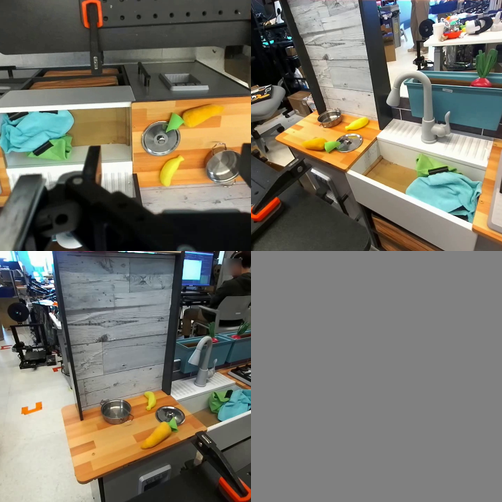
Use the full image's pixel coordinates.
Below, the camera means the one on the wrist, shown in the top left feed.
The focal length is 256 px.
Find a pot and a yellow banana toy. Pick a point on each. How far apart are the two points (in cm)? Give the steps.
Pot: at (222, 166), depth ≈ 69.7 cm
Yellow banana toy: at (171, 170), depth ≈ 69.0 cm
Gap in the image plane ≈ 14.1 cm
Depth gap = 69.7 − 69.0 = 0.7 cm
Straight-line distance = √(gap in the image plane² + depth gap²) = √(14.1² + 0.7²) = 14.1 cm
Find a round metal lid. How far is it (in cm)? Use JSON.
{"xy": [160, 138], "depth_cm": 66.3}
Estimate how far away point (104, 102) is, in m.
0.68
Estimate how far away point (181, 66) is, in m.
1.09
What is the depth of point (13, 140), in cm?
66.5
